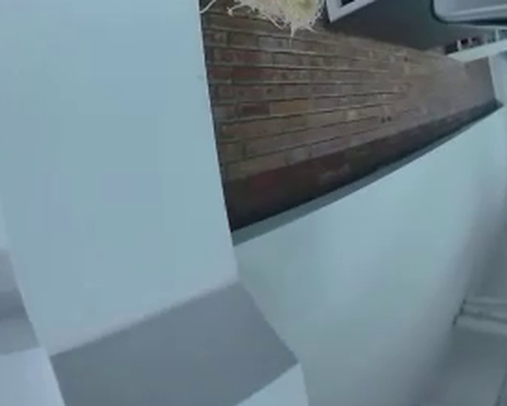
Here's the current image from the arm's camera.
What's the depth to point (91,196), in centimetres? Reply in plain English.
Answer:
Point (91,196) sits about 44.5 cm away.
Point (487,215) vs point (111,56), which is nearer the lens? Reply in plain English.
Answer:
Pretty sure it's point (111,56).
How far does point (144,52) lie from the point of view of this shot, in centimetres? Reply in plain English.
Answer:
45.0 cm, roughly.
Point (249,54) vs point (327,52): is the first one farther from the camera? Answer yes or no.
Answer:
No
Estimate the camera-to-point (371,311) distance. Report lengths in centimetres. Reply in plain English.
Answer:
About 105.8 cm from the camera.
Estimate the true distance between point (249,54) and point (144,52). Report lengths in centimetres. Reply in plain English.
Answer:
That's roughly 44.1 cm.
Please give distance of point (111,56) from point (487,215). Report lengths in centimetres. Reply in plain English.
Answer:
roughly 293.2 cm
